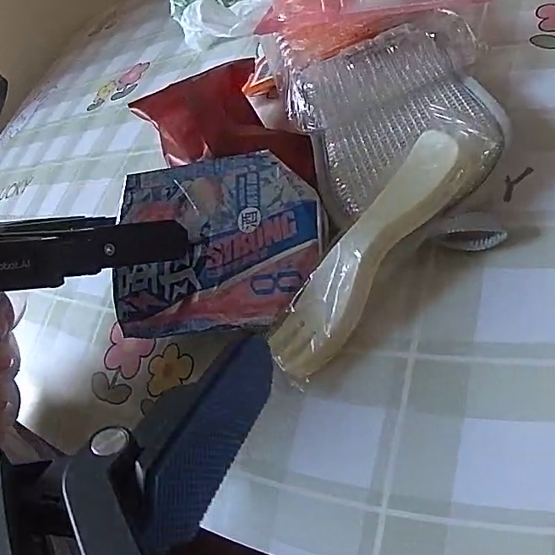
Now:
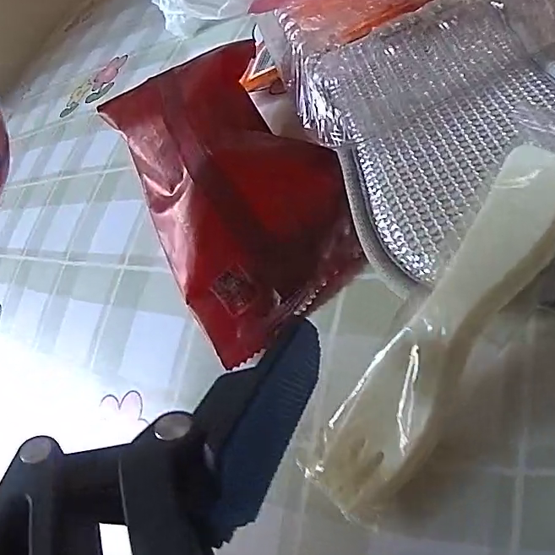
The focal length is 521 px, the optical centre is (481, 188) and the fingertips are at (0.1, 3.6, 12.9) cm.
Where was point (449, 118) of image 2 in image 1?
[390, 115]
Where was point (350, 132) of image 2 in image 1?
[320, 122]
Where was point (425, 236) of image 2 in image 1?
[362, 194]
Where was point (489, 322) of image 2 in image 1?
[392, 249]
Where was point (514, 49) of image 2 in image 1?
[443, 67]
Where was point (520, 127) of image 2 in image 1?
[436, 121]
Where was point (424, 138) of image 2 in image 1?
[371, 128]
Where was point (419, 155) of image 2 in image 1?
[366, 139]
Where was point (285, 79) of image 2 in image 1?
[278, 86]
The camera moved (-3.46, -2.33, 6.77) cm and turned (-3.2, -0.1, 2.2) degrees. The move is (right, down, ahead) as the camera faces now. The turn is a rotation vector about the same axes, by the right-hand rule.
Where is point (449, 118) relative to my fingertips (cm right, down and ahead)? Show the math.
Match in image 1: (390, 115)
Lens distortion: small
Corrected for the turn = (390, 115) rotated by (3.2, 0.1, -2.2) degrees = (387, 89)
Shift in x = 387 - 449 = -62 px
Pixels from centre = 387 - 481 = -94 px
Depth = (focal length × move right - pixels from centre × move ahead) / shift = (521 × (-3.46) - (-94) × 6.77) / (-62) = (-1802.66 - (-636.38)) / (-62) = -1166.28 / (-62) = 18.8 cm
Right of the camera = (x - centre x) × depth / focal length = (449 - 481) × 18.8 / 521 = -1.2 cm
Down from the camera = (y - centre y) × depth / focal length = (118 - 188) × 18.8 / 521 = -2.5 cm
From the fingertips = (right, down, depth) - fingertips = (-1.2, -2.5, 18.8) - (0.1, 3.6, 12.9) = (-1.3, -6.1, 5.9) cm
Between the fingers? no
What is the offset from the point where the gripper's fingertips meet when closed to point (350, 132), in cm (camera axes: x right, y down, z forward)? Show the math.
Match in image 1: (320, 122)
Lens distortion: too large to triangulate
Depth ≈ 18.0 cm
Right of the camera = (x - centre x) × depth / focal length = (350 - 481) × 18.0 / 521 = -4.5 cm
Down from the camera = (y - centre y) × depth / focal length = (132 - 188) × 18.0 / 521 = -1.9 cm
From the fingertips = (right, down, depth) - fingertips = (-4.5, -1.9, 18.0) - (0.1, 3.6, 12.9) = (-4.6, -5.5, 5.1) cm
Between the fingers? no
